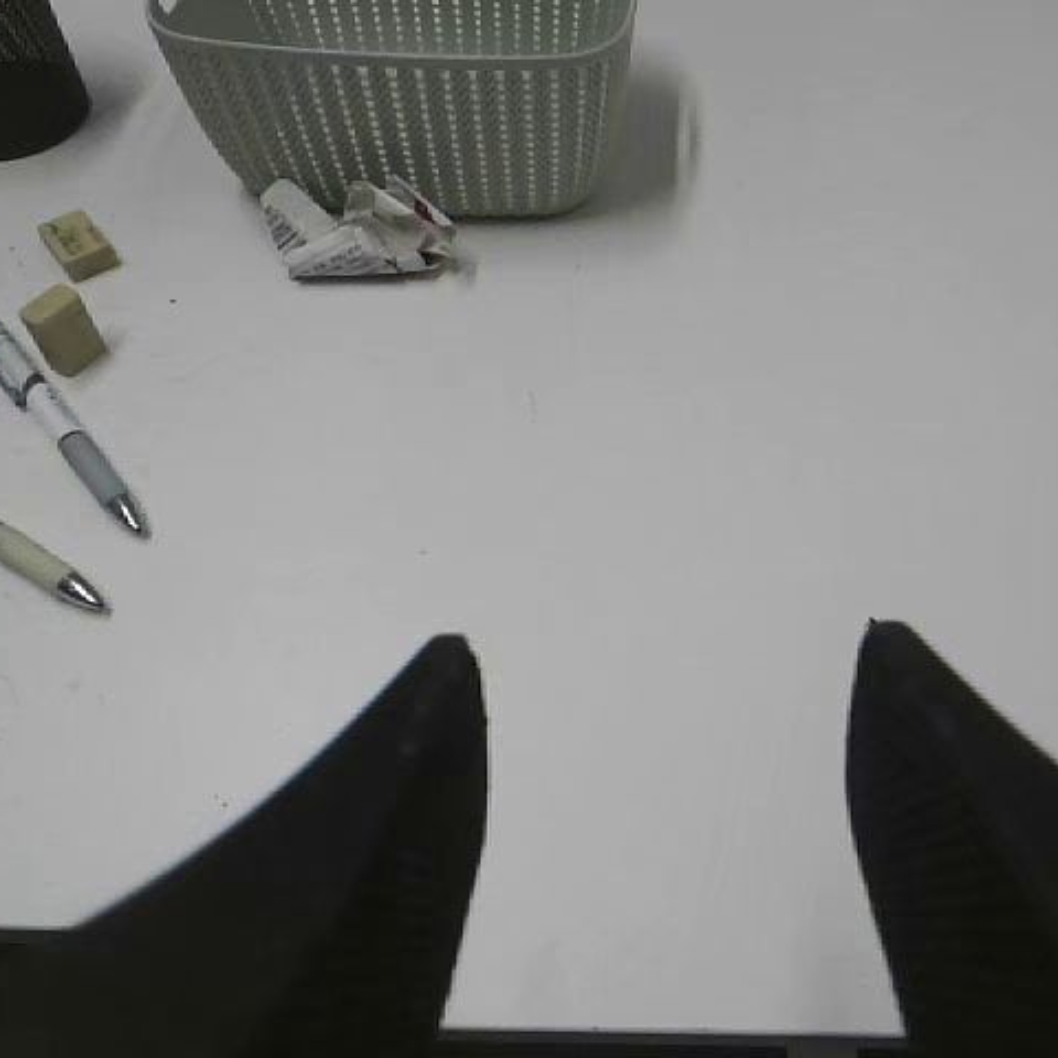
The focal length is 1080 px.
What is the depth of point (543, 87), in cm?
45.6
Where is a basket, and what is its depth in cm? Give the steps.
Position in the image: (391, 100)
Endpoints: (192, 110), (622, 110)
Size in the image = 622 - 192 = 430 px
True size ~ 19.1 cm
Depth = focal length * true size / size in the image = 1080 * 19.1 / 430 = 48.0 cm
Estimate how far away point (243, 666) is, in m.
0.37
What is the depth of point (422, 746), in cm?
9.3
